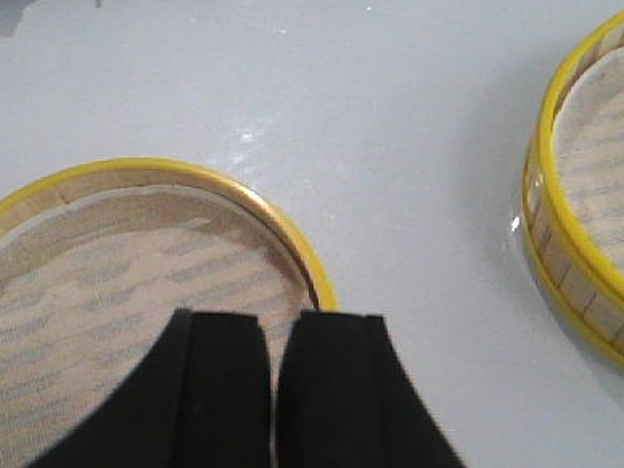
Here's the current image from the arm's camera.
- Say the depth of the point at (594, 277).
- About 367 mm.
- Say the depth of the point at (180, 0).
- About 549 mm.
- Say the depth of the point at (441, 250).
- About 447 mm.
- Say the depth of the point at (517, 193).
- About 458 mm.
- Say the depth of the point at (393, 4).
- About 531 mm.
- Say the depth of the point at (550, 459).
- About 393 mm.
